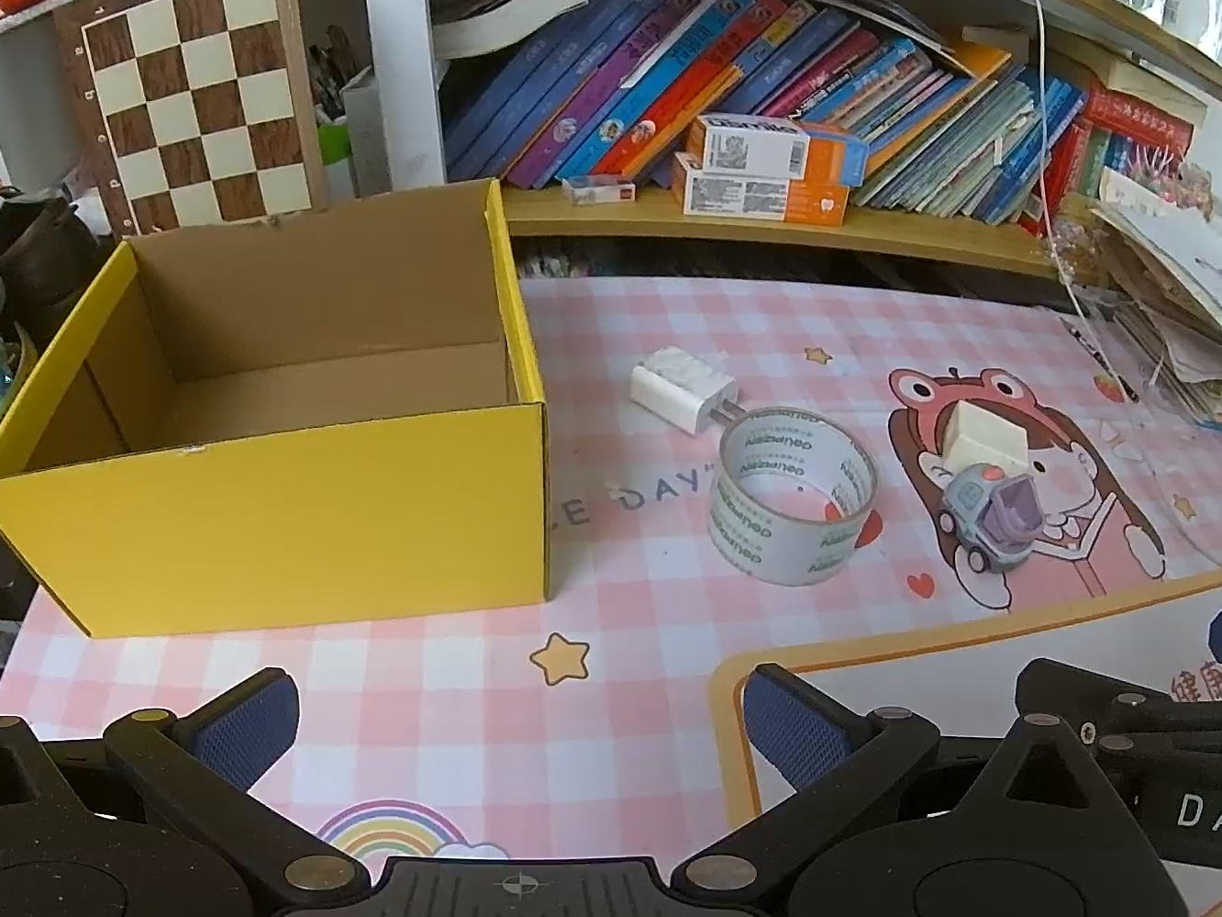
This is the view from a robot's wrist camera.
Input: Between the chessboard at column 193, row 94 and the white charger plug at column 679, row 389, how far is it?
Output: Approximately 34cm.
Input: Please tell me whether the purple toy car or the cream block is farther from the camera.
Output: I'd go with the cream block.
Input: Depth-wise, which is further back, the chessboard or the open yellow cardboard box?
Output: The chessboard is further.
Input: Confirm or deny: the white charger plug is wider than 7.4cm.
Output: No.
